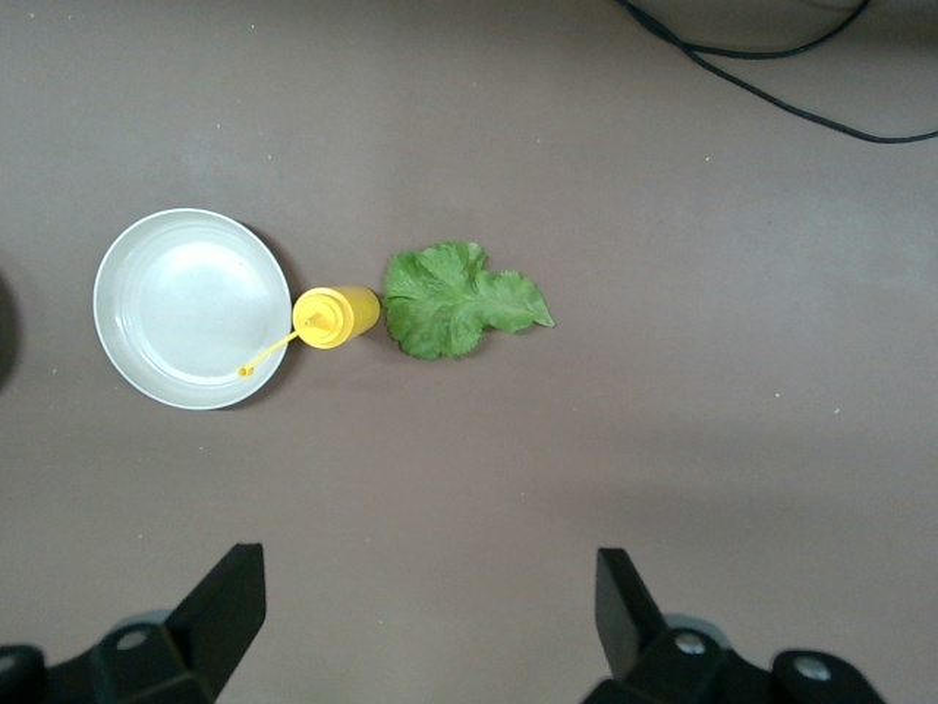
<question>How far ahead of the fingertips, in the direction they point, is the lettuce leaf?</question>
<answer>Around 41.3 centimetres.</answer>
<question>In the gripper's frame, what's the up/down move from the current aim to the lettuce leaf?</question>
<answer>6.7 centimetres up.</answer>
